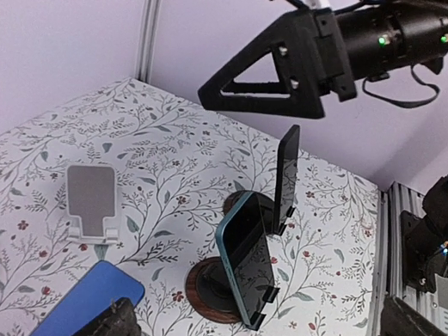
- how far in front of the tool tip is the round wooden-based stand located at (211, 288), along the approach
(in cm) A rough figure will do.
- 17 centimetres
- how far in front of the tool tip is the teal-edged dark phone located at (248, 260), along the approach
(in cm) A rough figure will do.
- 15 centimetres
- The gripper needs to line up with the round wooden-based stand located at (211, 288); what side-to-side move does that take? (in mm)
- 56 millimetres left
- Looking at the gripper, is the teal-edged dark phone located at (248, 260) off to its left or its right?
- Left
